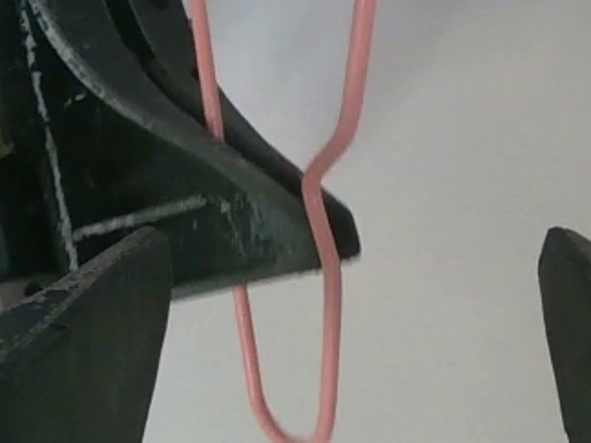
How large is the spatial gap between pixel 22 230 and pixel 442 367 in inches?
13.23

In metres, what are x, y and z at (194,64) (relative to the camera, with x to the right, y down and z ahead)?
(-0.030, -0.048, 0.241)

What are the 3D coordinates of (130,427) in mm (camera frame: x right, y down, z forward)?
(-25, 31, 127)

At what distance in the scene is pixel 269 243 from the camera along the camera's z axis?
0.629 ft

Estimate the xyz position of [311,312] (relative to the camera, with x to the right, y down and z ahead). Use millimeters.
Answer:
(12, 62, 553)

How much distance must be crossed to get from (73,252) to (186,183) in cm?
4.1

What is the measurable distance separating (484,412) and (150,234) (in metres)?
0.391

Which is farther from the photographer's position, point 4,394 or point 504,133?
point 504,133

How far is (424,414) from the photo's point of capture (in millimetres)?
499

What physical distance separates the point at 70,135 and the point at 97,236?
0.030m

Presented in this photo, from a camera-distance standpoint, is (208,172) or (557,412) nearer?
(208,172)

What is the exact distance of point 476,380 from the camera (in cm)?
49.6

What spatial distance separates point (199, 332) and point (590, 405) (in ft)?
1.556

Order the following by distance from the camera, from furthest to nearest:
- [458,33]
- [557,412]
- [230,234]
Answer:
[458,33], [557,412], [230,234]

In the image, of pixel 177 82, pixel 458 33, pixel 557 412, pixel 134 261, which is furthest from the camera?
pixel 458 33

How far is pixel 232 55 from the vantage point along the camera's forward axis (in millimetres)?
668

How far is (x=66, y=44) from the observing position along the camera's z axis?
0.219 m

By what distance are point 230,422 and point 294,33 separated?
1.035ft

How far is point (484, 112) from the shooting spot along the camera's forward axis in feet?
1.861

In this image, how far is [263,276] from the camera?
19.5cm

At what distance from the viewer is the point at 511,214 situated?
20.87 inches

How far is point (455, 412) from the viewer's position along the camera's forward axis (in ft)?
1.619

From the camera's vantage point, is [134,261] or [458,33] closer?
[134,261]
